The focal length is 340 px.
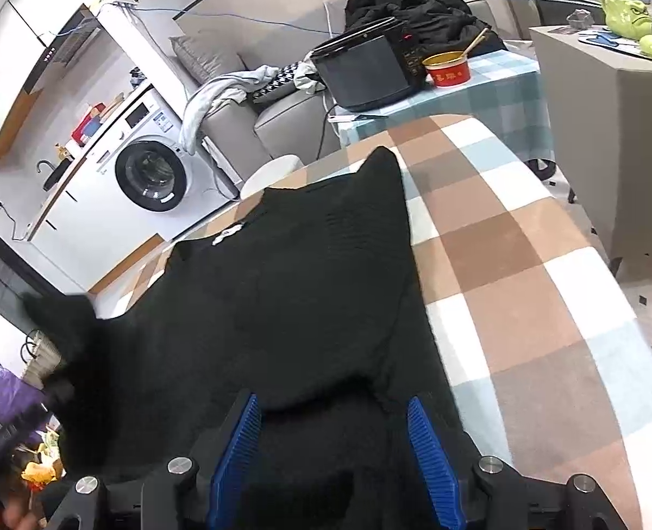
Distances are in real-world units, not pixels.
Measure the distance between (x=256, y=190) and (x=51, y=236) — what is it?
245.4 centimetres

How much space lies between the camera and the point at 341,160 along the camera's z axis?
0.506 meters

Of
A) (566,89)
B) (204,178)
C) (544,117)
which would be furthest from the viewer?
(204,178)

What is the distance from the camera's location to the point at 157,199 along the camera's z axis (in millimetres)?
2093

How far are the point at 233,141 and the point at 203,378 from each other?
166.6cm

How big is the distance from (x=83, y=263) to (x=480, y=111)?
10.971 feet

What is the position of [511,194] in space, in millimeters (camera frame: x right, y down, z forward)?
(170, -72, 275)

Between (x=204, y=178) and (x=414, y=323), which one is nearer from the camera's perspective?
(x=414, y=323)

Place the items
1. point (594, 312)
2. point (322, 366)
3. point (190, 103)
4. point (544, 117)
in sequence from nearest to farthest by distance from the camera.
point (594, 312) < point (322, 366) < point (544, 117) < point (190, 103)

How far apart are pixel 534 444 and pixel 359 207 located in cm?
27.4

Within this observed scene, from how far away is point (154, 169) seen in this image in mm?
2029

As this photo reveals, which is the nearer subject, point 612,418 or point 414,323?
point 612,418

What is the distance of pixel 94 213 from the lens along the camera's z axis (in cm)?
228.0

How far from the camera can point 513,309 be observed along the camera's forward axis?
0.202 metres

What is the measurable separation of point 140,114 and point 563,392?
2326mm

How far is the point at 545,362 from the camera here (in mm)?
166

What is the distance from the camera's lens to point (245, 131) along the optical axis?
5.574ft

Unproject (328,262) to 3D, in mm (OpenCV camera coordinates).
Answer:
(2, -3, 319)

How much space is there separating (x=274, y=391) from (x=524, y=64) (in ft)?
3.478

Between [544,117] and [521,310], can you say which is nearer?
[521,310]

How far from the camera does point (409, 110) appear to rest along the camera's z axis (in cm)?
81.3

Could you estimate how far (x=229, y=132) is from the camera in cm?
166.9

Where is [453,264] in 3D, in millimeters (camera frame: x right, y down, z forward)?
(102, -3, 258)
